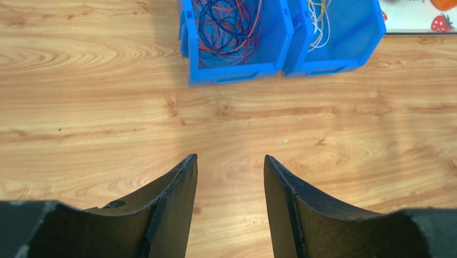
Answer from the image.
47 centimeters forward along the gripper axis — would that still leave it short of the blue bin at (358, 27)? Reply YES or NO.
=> NO
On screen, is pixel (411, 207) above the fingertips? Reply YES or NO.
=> NO
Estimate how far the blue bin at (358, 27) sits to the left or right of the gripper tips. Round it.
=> right: 23 centimeters
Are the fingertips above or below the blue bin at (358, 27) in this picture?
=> below
